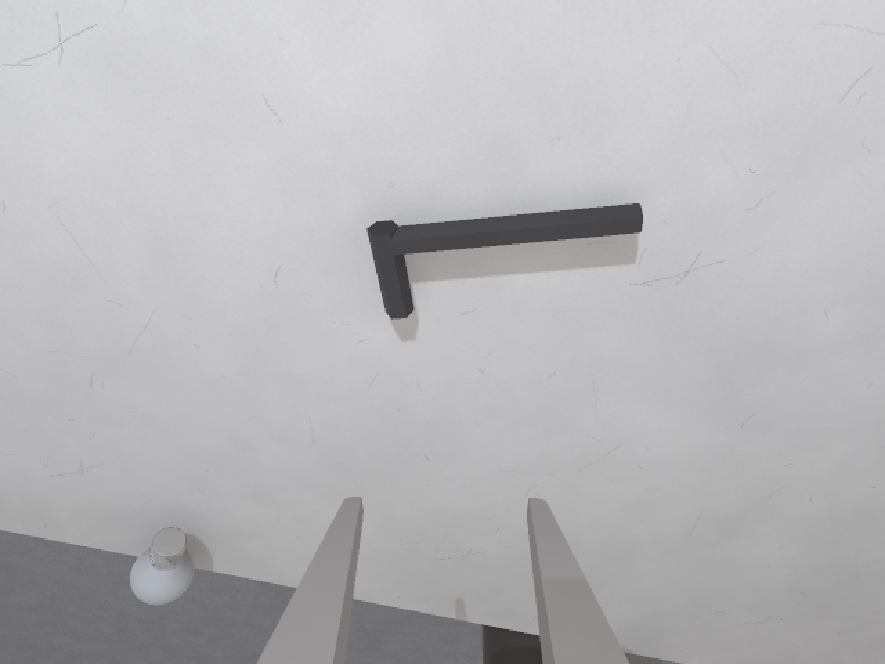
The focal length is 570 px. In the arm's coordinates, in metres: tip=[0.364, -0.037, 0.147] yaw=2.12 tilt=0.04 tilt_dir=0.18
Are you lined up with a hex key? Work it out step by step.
Hex key: at (483, 234)
Going straight down, the gripper lands at: (450, 275)
Offset right in the image ≈ 0.009 m
Offset up in the image ≈ 0.019 m
Image right, in the arm's axes = (cos(yaw), sin(yaw)) = (cos(2.12), sin(2.12)) = (-0.522, 0.853)
Image up, in the arm's axes = (-sin(yaw), cos(yaw)) = (-0.853, -0.522)
Move = offset right * image right + offset up * image up = 0.009 * (-0.522, 0.853) + 0.019 * (-0.853, -0.522) = (-0.021, -0.002) m
Target = tip + move = (0.364, -0.037) + (-0.021, -0.002) = (0.343, -0.039) m
Distance to move = sqrt((-0.021)^2 + (-0.002)^2) = 0.021 m
Lined up (within 0.02 m)? 0.021 >= 0.02, so no
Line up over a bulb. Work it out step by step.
Bulb: at (162, 569)
Going straight down, the gripper lands at: (450, 275)
Offset right in the image ≈ -0.124 m
Offset up in the image ≈ -0.143 m
Image right, in the arm's axes = (cos(yaw), sin(yaw)) = (cos(2.12), sin(2.12)) = (-0.522, 0.853)
Image up, in the arm's axes = (-sin(yaw), cos(yaw)) = (-0.853, -0.522)
Move = offset right * image right + offset up * image up = -0.124 * (-0.522, 0.853) + (-0.143) * (-0.853, -0.522) = (0.187, -0.031) m
Target = tip + move = (0.364, -0.037) + (0.187, -0.031) = (0.551, -0.068) m
Distance to move = sqrt(0.187^2 + (-0.031)^2) = 0.190 m
Lined up already (within 0.02 m)? 0.190 >= 0.02, so no
